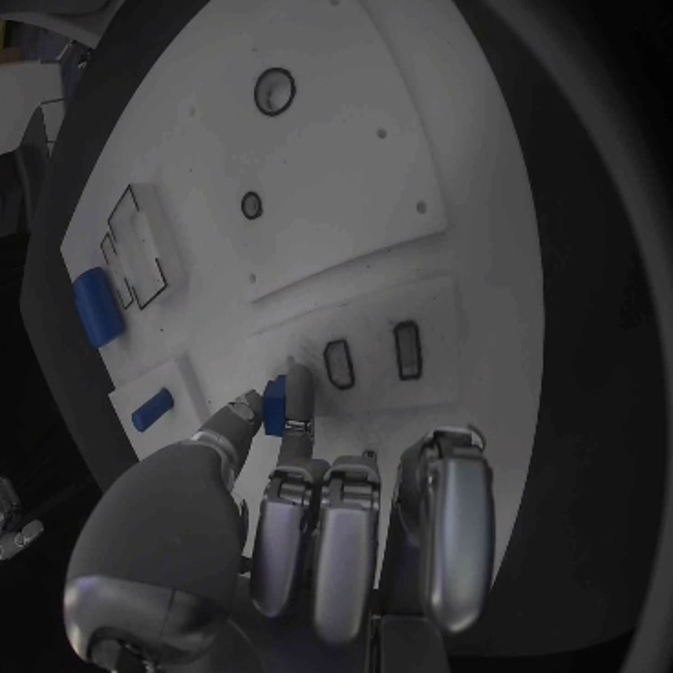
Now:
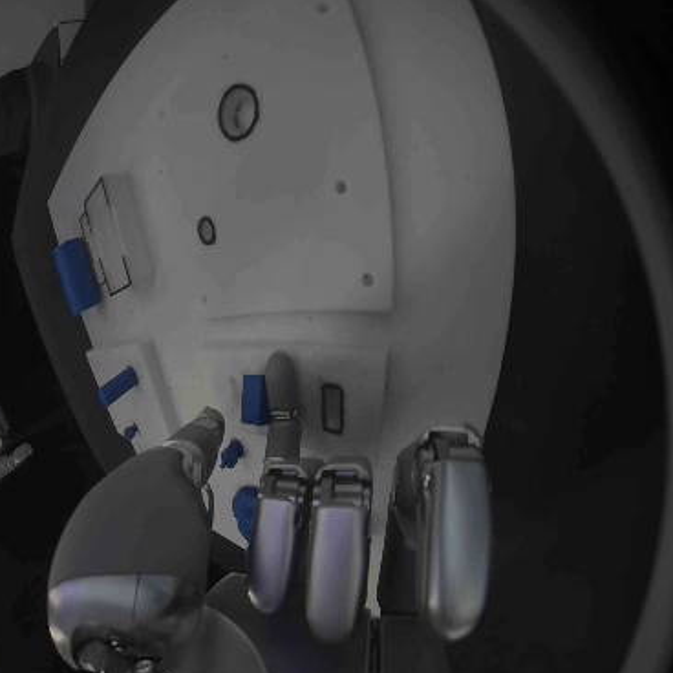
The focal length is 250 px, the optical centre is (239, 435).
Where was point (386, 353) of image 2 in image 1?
[449, 276]
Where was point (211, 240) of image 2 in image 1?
[256, 214]
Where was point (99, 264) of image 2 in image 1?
[125, 284]
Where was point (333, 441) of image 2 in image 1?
[410, 389]
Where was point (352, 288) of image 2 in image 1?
[409, 218]
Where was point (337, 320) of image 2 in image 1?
[396, 260]
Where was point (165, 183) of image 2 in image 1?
[197, 179]
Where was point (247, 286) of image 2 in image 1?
[302, 247]
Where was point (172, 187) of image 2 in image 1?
[207, 178]
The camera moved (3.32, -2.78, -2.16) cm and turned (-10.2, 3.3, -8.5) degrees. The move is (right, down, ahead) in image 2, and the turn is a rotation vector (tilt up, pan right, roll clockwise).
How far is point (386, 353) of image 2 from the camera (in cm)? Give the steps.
In image 1: (449, 276)
Lens distortion: too large to triangulate
Depth ≈ 9.6 cm
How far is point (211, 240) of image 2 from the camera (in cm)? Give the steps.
In image 1: (256, 214)
Lens distortion: too large to triangulate
Depth ≈ 11.5 cm
